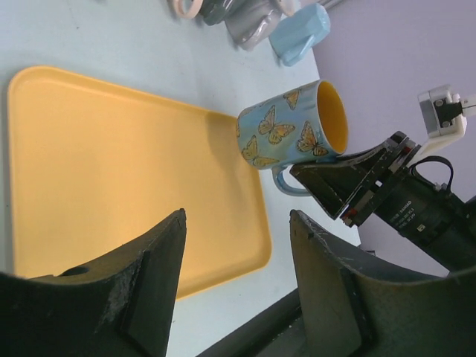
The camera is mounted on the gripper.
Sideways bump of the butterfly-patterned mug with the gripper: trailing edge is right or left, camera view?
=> left
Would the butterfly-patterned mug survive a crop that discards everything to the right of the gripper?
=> no
